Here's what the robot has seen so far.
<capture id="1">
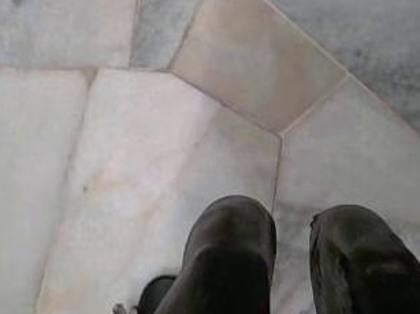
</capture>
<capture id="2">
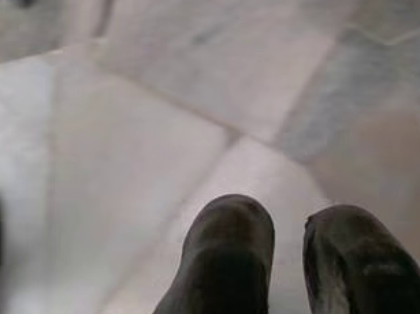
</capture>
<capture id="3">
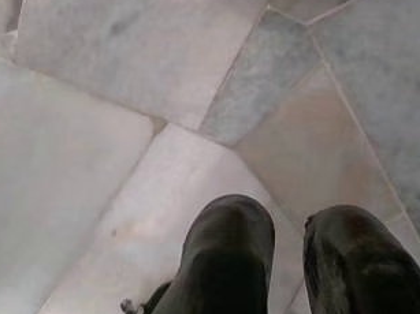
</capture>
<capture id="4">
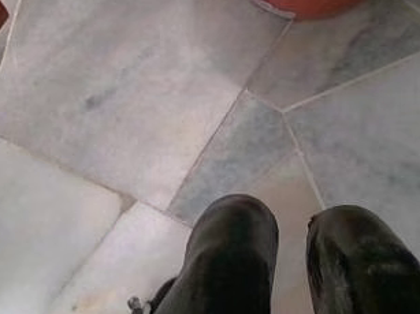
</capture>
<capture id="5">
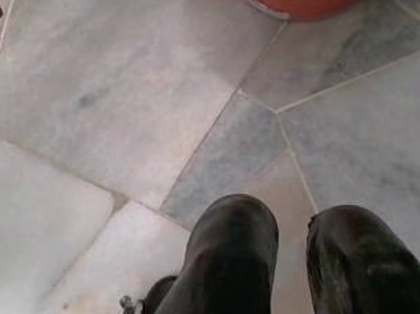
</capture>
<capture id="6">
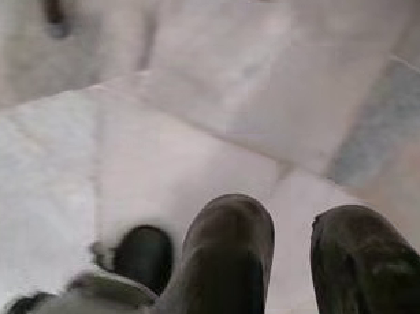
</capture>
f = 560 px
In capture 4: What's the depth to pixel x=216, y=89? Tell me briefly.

I'd say 65.1 cm.

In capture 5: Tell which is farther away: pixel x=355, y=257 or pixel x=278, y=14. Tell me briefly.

Pixel x=278, y=14 is more distant.

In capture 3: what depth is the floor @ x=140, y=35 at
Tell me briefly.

It's roughly 65.2 cm from the lens.

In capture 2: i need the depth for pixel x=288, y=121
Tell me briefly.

Depth: 64.1 cm.

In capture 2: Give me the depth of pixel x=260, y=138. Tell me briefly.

It's 64.3 cm away.

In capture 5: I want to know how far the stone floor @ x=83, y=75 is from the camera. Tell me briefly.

Depth: 64.9 cm.

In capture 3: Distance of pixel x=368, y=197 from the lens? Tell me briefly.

That's 63.6 cm.

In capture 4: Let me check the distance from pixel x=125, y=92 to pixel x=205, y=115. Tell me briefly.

That's roughly 9.6 cm.

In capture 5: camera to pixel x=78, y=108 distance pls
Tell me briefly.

About 64.6 cm from the camera.

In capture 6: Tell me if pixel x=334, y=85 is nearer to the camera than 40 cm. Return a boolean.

false

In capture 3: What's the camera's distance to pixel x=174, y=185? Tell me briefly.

Its depth is about 63.9 cm.

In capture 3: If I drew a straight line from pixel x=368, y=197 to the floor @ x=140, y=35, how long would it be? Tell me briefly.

About 32.5 cm, straight-line.

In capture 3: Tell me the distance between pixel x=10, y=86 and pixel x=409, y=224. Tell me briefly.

48.9 cm

